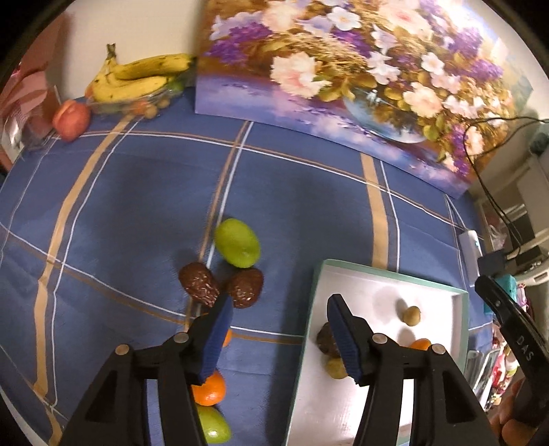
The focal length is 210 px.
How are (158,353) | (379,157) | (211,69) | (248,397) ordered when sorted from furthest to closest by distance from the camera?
(379,157) → (211,69) → (248,397) → (158,353)

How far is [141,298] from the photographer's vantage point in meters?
0.175

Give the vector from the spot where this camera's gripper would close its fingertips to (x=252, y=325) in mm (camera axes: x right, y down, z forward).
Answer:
(-24, 48, 62)

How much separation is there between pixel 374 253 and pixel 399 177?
0.591 ft

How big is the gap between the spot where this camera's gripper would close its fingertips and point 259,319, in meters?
0.080

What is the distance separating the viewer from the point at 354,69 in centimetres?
20.6

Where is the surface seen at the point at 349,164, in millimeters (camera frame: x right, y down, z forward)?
(111, -117, 298)

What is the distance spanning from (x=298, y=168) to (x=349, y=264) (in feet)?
0.472

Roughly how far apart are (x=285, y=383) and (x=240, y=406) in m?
0.053

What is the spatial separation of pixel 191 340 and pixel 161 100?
1.179 feet

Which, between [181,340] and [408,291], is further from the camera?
[408,291]

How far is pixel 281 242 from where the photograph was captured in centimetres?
22.8

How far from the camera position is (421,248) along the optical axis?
0.269 meters

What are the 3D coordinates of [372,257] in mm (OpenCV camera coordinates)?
(118, 21, 243)

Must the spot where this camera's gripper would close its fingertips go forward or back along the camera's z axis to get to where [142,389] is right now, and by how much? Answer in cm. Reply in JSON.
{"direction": "back", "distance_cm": 7.7}

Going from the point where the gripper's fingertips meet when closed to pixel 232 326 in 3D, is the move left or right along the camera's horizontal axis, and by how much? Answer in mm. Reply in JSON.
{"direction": "left", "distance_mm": 43}

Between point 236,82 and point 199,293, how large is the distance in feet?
0.932

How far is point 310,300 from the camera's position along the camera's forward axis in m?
0.208

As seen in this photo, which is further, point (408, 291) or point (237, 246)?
point (408, 291)

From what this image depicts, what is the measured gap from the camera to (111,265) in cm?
17.6

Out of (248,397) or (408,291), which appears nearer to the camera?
(248,397)

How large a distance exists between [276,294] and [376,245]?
143mm

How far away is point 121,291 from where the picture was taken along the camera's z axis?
0.171 meters

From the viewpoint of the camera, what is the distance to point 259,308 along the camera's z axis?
0.200 metres

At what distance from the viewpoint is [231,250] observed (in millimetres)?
188

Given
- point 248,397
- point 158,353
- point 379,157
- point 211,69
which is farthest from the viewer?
point 379,157

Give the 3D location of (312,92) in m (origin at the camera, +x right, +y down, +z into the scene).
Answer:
(0.051, -0.213, 0.246)
